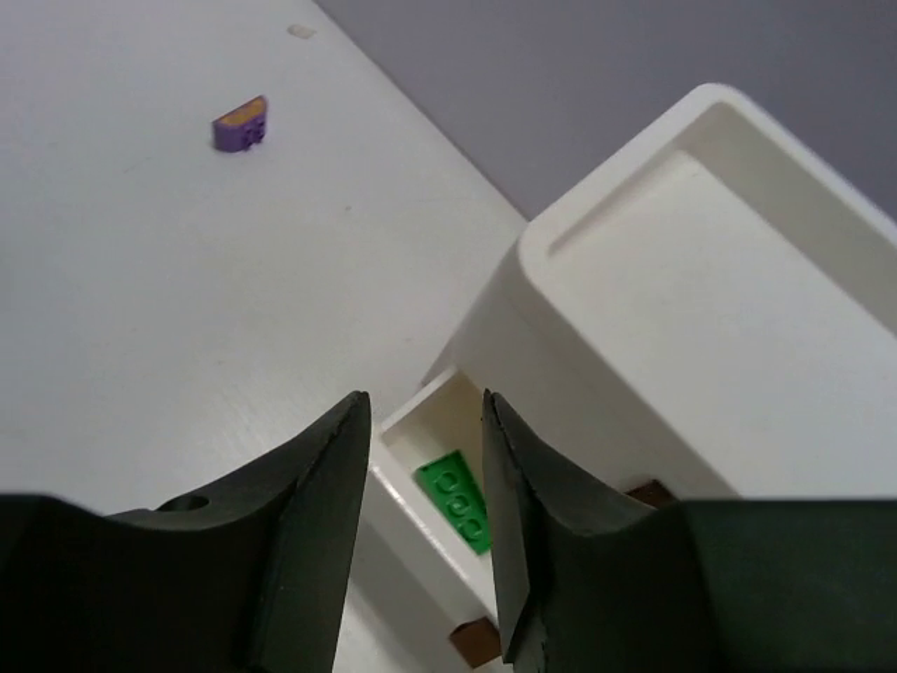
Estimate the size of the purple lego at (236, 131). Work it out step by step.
Real span ≈ 5.5 cm
Endpoints: (215, 143), (265, 115)
Span in the image = sqrt((265 - 215)^2 + (143 - 115)^2) = 57 px
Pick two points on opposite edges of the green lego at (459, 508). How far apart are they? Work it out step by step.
Real span ≈ 6.3 cm
Endpoints: (436, 461), (482, 553)
Span in the image = sqrt((482 - 436)^2 + (553 - 461)^2) = 103 px
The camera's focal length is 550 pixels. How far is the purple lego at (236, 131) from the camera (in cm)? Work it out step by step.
Distance from the camera = focal length * real span / span in the image = 550 * 5.5 / 57 = 53.1 cm
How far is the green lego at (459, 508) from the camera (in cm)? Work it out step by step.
Distance from the camera = focal length * real span / span in the image = 550 * 6.3 / 103 = 33.6 cm
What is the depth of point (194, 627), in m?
0.05
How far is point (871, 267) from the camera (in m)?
0.31
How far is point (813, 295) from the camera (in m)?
0.31
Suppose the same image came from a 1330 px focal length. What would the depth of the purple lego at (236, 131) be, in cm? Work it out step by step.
Distance from the camera = focal length * real span / span in the image = 1330 * 5.5 / 57 = 128.3 cm
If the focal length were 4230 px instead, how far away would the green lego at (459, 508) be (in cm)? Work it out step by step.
Distance from the camera = focal length * real span / span in the image = 4230 * 6.3 / 103 = 258.7 cm
